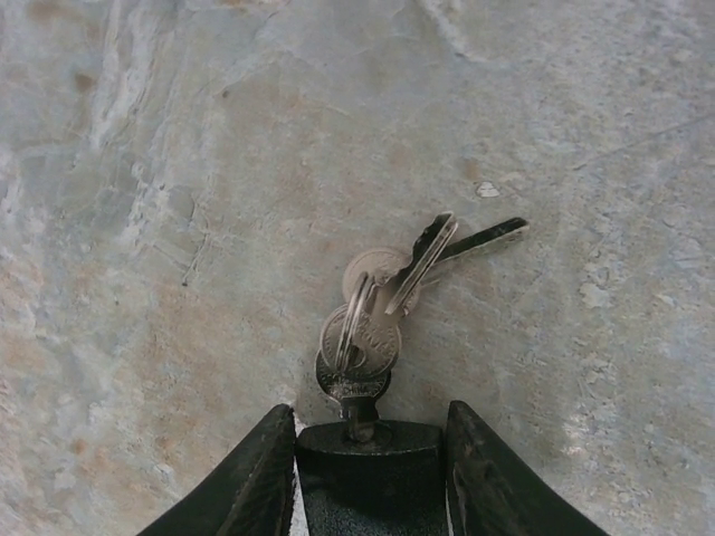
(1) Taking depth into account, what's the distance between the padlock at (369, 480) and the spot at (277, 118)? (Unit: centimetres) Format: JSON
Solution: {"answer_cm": 7.6}
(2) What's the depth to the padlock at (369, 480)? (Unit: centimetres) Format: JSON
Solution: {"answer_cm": 8.6}
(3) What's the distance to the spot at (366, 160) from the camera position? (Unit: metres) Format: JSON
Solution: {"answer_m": 0.089}
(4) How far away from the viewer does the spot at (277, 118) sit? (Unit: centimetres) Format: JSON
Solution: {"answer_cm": 9.1}
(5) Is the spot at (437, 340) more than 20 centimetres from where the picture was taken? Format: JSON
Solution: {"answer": false}
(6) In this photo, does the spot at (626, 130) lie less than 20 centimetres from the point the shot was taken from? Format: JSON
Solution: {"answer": true}
